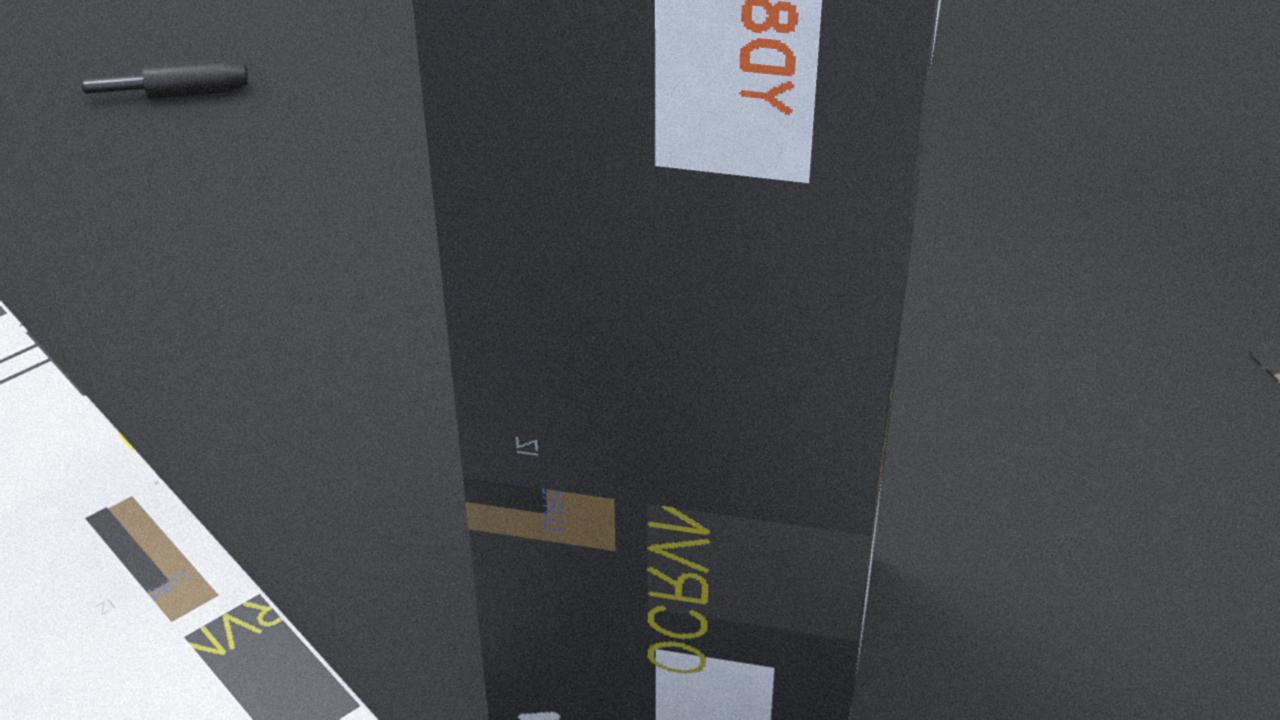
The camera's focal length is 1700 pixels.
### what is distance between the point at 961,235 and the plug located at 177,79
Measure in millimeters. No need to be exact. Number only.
227

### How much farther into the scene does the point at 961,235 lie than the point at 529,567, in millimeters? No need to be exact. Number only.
158

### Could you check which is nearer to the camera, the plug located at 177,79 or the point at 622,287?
point at 622,287

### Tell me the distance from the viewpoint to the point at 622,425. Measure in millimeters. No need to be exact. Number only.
259

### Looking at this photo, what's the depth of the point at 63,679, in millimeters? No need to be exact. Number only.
322

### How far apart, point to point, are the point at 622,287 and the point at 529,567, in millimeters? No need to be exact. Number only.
65

